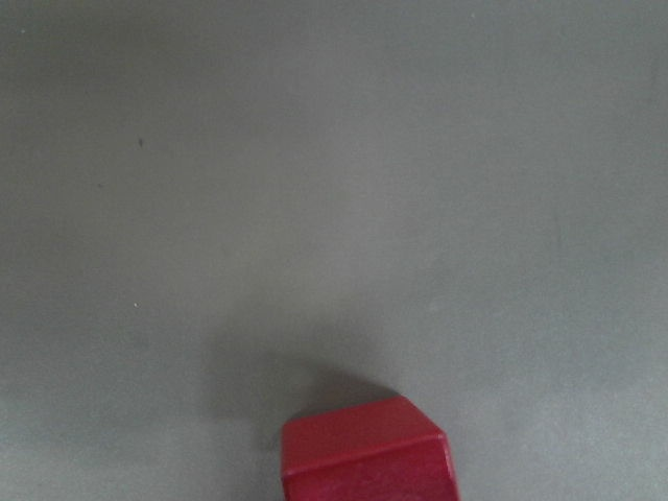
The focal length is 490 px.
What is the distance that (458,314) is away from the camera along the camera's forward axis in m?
0.196

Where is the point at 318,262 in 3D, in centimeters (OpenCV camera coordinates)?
(-0.6, 0.4, 19.1)

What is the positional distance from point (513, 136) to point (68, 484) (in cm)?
21.9

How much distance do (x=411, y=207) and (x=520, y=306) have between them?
60 millimetres

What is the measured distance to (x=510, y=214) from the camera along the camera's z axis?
0.660 feet

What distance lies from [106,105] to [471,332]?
168 millimetres

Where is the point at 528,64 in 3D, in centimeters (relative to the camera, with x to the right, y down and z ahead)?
(8.3, -8.1, 20.7)

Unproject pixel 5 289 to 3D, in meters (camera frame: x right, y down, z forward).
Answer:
(-0.121, 0.013, 0.178)

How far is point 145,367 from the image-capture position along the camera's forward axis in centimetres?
18.2

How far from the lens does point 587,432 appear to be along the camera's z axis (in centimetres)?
19.8

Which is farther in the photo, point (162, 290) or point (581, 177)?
point (581, 177)

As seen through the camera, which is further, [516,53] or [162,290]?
[516,53]

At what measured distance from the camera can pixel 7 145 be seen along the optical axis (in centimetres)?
18.2

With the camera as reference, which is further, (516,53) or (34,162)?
(516,53)

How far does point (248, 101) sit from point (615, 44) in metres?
0.161

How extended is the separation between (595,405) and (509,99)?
132 millimetres

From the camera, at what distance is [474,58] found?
0.670 feet

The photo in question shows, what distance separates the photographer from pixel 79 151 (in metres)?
0.185

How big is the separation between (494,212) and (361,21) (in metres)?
0.096

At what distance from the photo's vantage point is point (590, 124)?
0.208 m

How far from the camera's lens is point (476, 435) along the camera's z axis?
193mm
